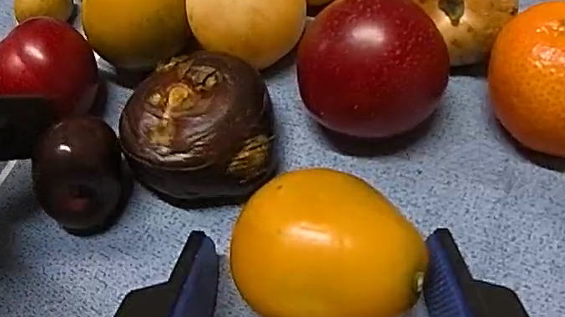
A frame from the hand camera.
State whether the yellow fruit located at (325, 259) lies to the right or left of the orange located at (562, 75) as seen in the image. left
Is the dark wrinkled fruit located at (195, 128) thinner than 8 centimetres across? yes
On screen, relative to the orange located at (562, 75), is the dark wrinkled fruit located at (195, 128) up or down? down
To get to the dark wrinkled fruit located at (195, 128) in this view, which way must the yellow fruit located at (325, 259) slide, left or right? left
Using the dark wrinkled fruit located at (195, 128) as the origin, is the yellow fruit located at (325, 259) up or down along the image's vertical axis? down
